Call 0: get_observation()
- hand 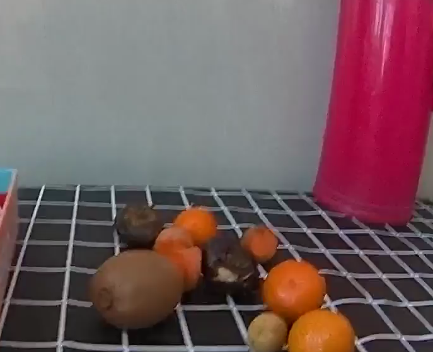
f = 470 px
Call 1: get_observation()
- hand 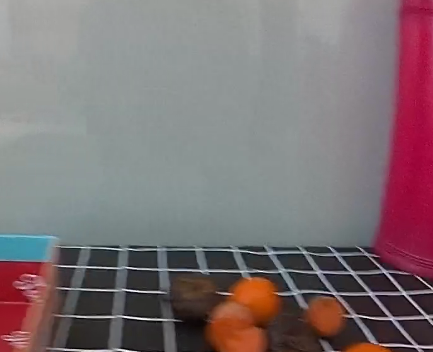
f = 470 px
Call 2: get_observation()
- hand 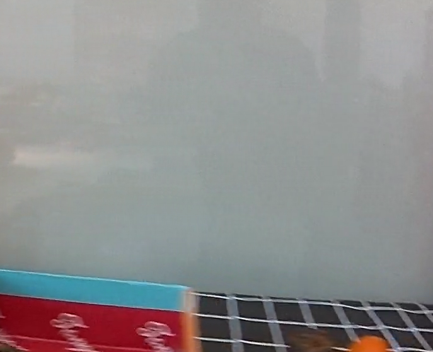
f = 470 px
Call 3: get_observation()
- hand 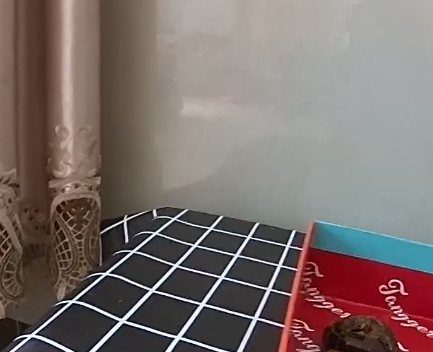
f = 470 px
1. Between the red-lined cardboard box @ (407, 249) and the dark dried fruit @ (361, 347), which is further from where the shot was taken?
The red-lined cardboard box, it's more distant.
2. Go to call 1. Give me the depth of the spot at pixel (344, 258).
The camera is 50.6 cm from the spot at pixel (344, 258).
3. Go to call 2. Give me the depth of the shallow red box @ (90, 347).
The depth is 34.0 cm.
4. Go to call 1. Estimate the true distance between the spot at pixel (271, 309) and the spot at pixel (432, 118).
~27.6 cm
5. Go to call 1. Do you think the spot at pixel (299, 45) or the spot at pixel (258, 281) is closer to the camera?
That's the spot at pixel (258, 281).
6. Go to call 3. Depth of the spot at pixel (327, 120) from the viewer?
50.3 cm from the camera.
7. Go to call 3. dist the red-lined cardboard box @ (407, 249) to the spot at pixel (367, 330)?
My estimate is 10.0 cm.
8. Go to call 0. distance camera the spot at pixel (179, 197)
Looks like 52.4 cm.
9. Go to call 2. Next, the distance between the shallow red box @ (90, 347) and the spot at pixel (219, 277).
It's about 21.9 cm.
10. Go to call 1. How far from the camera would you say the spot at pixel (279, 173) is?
About 54.4 cm from the camera.
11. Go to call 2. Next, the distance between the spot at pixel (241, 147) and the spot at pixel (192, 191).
roughly 7.3 cm
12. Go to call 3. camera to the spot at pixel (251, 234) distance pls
Roughly 46.2 cm.
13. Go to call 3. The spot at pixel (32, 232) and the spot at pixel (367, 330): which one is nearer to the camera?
The spot at pixel (367, 330), I think.
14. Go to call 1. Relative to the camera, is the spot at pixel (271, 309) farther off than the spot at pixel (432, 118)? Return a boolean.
false
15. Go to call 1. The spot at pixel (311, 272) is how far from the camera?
Its depth is about 45.8 cm.
